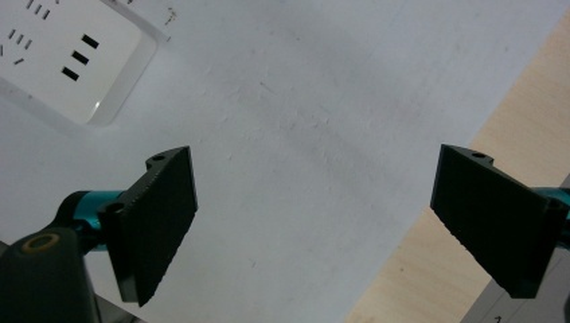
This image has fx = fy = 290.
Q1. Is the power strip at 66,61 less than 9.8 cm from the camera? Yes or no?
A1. no

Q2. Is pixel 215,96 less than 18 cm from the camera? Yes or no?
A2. no

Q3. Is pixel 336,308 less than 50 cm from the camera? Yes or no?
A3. yes

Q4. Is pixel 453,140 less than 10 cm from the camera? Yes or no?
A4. no

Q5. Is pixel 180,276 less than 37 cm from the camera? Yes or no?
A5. yes

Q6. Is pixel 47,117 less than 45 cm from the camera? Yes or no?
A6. yes

